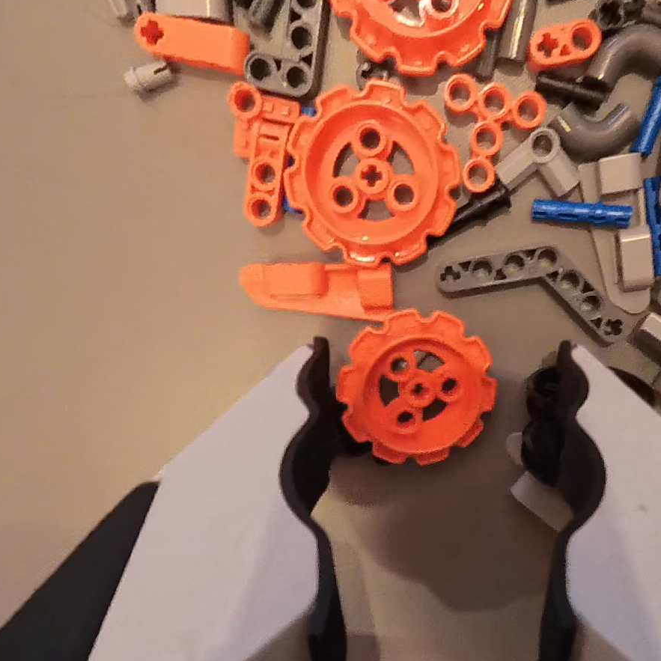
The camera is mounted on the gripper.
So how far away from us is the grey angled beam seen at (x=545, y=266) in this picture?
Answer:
148mm
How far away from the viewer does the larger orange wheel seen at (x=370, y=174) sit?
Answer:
147mm
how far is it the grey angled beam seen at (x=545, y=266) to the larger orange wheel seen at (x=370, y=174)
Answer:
48mm
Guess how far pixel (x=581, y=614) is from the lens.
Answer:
62mm
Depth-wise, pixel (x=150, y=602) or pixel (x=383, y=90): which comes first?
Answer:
pixel (x=150, y=602)
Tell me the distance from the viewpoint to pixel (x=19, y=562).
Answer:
188mm
